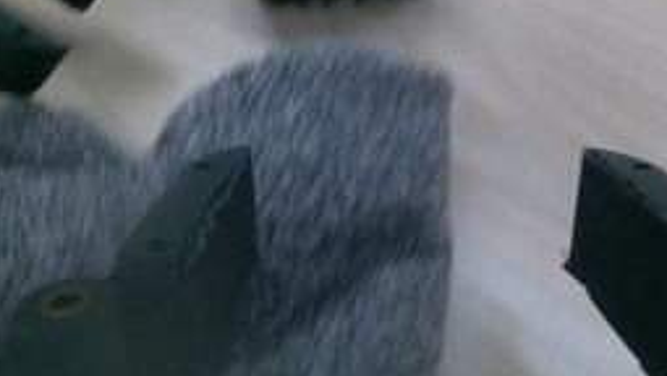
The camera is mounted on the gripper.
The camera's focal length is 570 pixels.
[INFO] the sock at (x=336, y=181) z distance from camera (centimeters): 13.7
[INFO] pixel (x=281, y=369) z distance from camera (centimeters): 13.4
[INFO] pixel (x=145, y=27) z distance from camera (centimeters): 19.8
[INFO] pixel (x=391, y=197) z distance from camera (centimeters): 13.6
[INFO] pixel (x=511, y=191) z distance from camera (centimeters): 15.9
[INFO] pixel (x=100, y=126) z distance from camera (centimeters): 18.1
